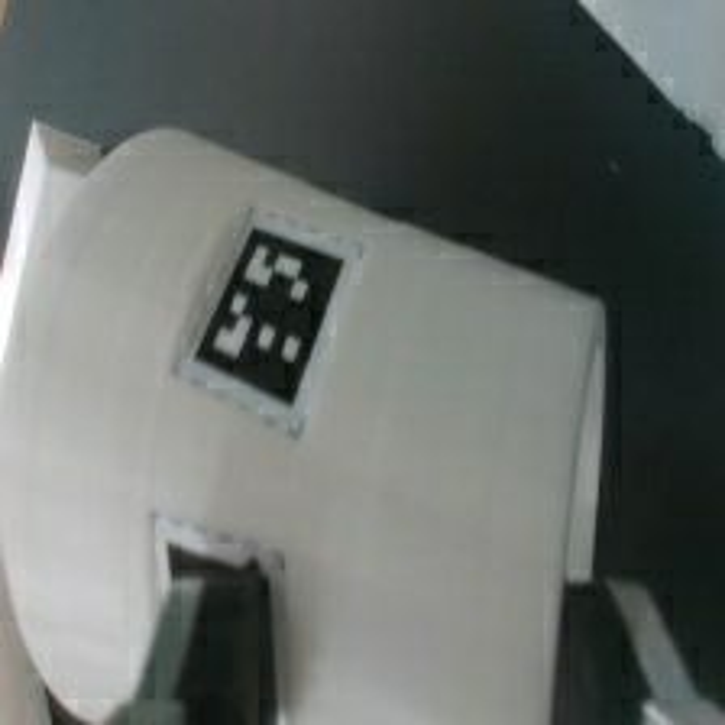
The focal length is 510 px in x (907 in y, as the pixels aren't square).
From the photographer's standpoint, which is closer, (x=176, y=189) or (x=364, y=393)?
(x=364, y=393)

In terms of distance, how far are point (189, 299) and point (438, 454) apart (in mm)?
49

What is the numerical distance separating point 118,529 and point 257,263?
1.42 inches

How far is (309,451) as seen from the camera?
0.266 ft

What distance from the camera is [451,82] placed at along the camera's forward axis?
14.3 cm

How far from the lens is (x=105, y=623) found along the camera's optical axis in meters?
0.09

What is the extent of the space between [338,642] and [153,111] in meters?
0.20

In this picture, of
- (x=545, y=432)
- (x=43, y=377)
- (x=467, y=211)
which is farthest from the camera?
(x=467, y=211)

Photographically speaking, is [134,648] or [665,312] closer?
[134,648]

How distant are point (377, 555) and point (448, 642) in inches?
0.48

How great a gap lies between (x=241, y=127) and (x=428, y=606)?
0.494 ft

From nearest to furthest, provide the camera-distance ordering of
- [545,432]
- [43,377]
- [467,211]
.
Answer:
[545,432] → [43,377] → [467,211]

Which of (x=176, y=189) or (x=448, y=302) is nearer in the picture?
(x=448, y=302)

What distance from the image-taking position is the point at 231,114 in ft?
0.65

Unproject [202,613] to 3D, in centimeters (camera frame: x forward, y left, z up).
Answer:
(7.2, 2.3, -2.0)

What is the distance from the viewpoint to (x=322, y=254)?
0.10m

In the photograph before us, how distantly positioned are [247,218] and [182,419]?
2.7 centimetres

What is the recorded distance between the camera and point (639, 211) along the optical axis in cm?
11.5

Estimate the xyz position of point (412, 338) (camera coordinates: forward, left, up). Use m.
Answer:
(0.083, -0.007, 0.002)

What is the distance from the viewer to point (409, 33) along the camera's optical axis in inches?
5.97

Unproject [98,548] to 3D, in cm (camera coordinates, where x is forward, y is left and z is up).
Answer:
(9.2, 4.8, -1.9)

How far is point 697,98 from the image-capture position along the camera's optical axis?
0.358ft

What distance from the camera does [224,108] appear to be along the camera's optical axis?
0.656 ft
